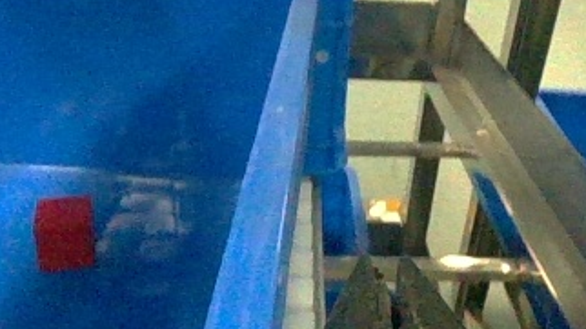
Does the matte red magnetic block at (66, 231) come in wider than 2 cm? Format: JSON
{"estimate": true}

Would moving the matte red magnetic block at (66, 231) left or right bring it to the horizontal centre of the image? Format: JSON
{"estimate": "right"}

